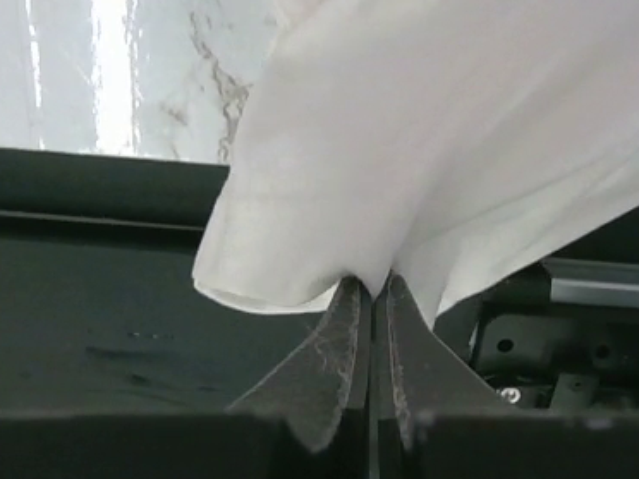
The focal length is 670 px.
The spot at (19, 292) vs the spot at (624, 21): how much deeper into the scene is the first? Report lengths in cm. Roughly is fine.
6 cm

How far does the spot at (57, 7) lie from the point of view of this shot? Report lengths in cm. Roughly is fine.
23 cm

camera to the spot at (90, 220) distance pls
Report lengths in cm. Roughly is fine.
26 cm

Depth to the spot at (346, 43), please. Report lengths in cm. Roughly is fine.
20 cm

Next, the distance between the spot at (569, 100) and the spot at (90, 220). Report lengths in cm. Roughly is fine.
18 cm

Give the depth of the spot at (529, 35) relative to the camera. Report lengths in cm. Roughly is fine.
21 cm

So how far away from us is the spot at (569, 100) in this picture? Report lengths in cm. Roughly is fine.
21 cm

